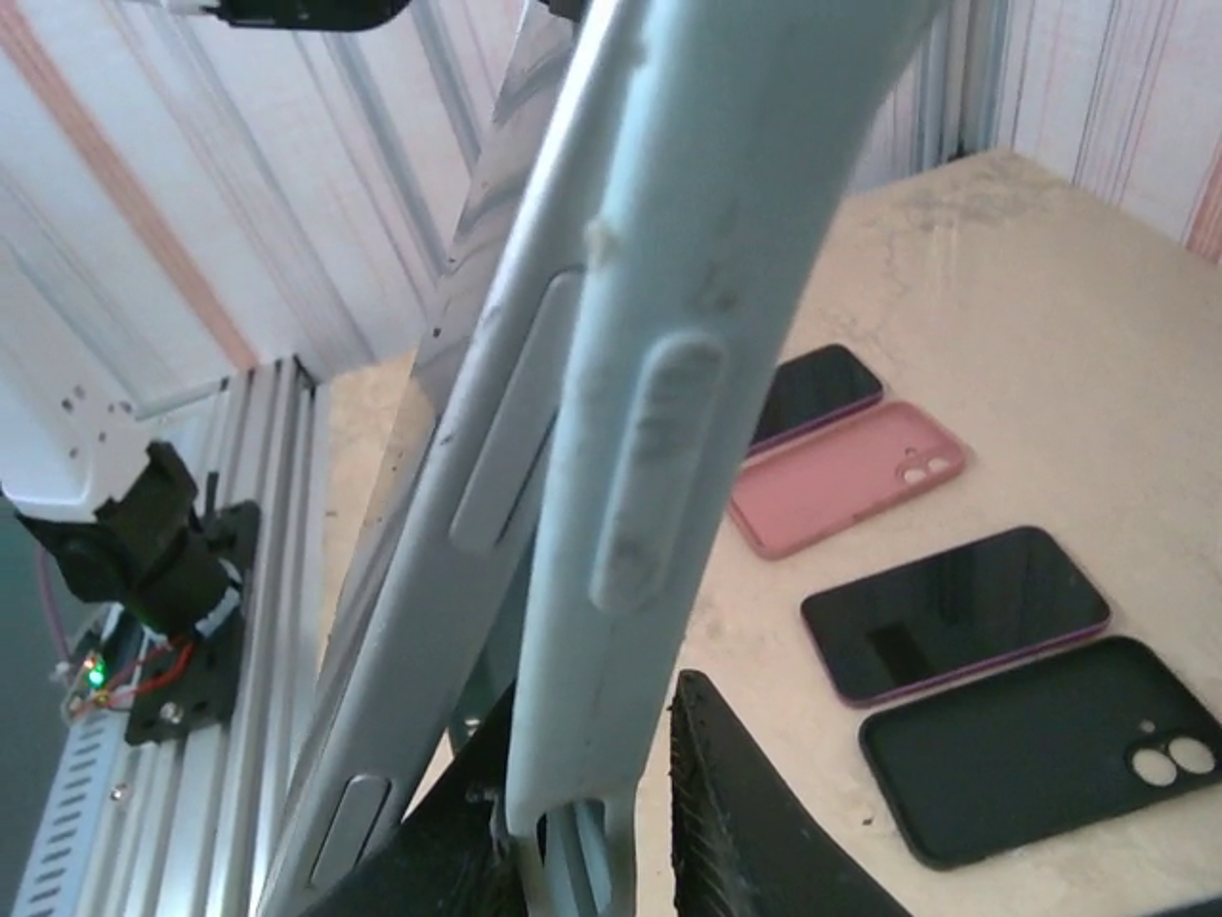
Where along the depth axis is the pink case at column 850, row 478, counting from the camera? 48.8 cm
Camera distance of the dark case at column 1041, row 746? 35.1 cm
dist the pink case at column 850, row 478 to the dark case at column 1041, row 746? 18.9 cm
